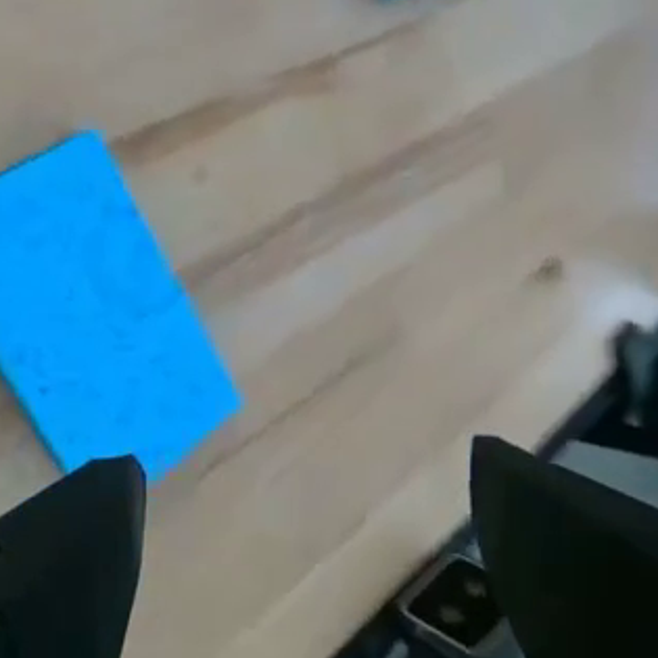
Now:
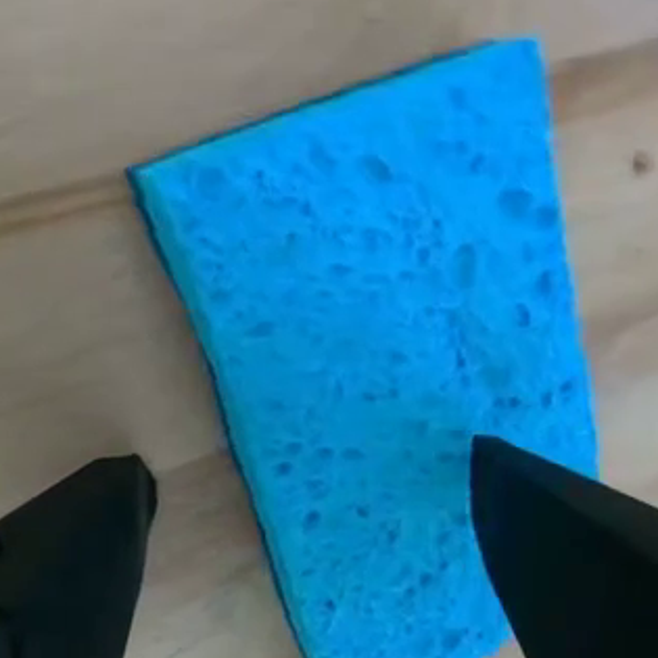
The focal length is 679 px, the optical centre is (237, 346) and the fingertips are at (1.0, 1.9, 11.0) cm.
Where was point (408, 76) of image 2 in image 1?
[35, 160]
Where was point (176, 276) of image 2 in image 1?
out of view
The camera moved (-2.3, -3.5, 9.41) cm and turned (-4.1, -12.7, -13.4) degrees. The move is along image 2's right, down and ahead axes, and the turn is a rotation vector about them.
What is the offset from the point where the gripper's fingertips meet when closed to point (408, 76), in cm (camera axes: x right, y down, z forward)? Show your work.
Same point in image 1: (35, 160)
Lens distortion: small
Corrected for the turn = (35, 160) rotated by (4.1, 12.7, 13.4) degrees = (240, 90)
Parallax in x = 240 - 408 = -168 px
Pixels from centre = 240 - 237 = 3 px
Depth = (focal length * move right - pixels from centre * move ahead) / parallax = (679 * (-2.3) - 3 * 9.41) / (-168) = (-1561.7 - 28.23) / (-168) = -1589.93 / (-168) = 9.5 cm
Right of the camera = (x - centre x) * depth / focal length = (408 - 237) * 9.5 / 679 = 2.4 cm
Down from the camera = (y - centre y) * depth / focal length = (76 - 346) * 9.5 / 679 = -3.8 cm
From the fingertips = (right, down, depth) - fingertips = (2.4, -3.8, 9.5) - (1.0, 1.9, 11.0) = (1.4, -5.7, -1.5) cm
Between the fingers? no
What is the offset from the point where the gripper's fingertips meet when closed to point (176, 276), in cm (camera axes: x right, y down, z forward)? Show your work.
Same point in image 1: out of view, so can't triangulate
Depth by eye ≈ 9.4 cm
Right of the camera = (x - centre x) * depth / focal length = (176 - 237) * 9.4 / 679 = -0.8 cm
Down from the camera = (y - centre y) * depth / focal length = (276 - 346) * 9.4 / 679 = -1.0 cm
From the fingertips = (right, down, depth) - fingertips = (-0.8, -1.0, 9.4) - (1.0, 1.9, 11.0) = (-1.8, -2.9, -1.6) cm
Between the fingers? no
